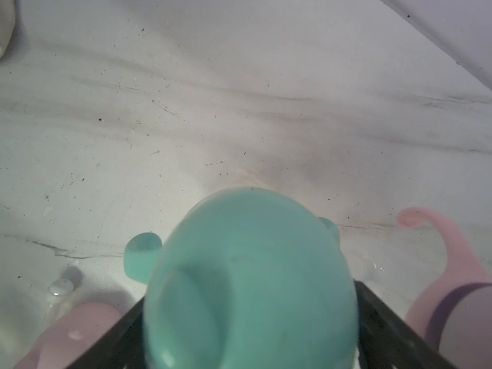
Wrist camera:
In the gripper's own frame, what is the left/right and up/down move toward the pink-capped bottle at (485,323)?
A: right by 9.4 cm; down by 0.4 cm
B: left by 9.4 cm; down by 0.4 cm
A
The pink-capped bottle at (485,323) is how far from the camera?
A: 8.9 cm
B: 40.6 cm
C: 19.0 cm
A
